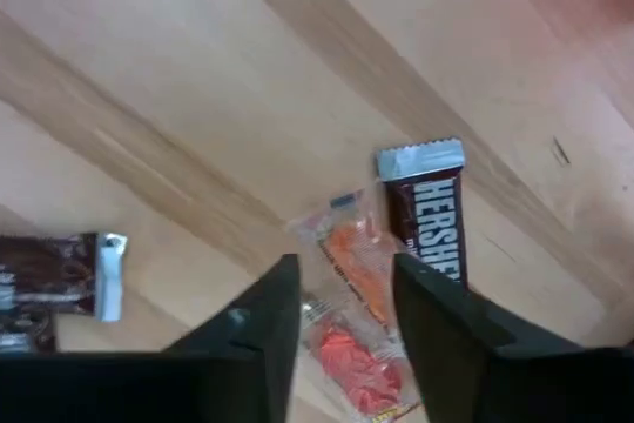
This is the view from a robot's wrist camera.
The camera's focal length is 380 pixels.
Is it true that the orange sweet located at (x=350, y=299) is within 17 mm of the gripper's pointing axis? no
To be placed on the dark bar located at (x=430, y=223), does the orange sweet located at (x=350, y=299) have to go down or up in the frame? up
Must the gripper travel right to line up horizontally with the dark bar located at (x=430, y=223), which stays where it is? yes
